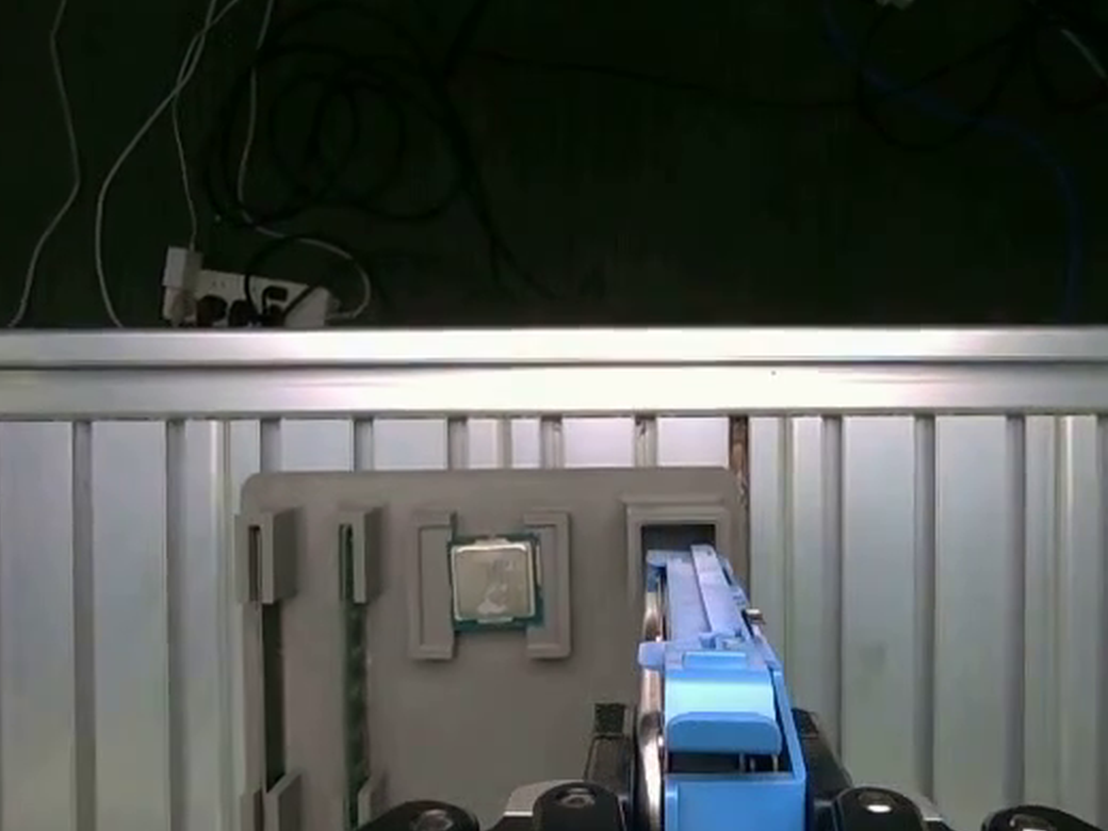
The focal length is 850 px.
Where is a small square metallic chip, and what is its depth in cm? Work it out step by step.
Location: (493, 569)
Opposite edges: (452, 581), (538, 581)
Size in pixels = 538 - 452 = 86 px
Physical size ≈ 3.4 cm
Depth = focal length · physical size / size in pixels = 850 · 3.4 / 86 = 33.6 cm
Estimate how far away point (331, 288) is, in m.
1.187
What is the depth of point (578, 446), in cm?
35.7
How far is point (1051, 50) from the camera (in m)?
1.194
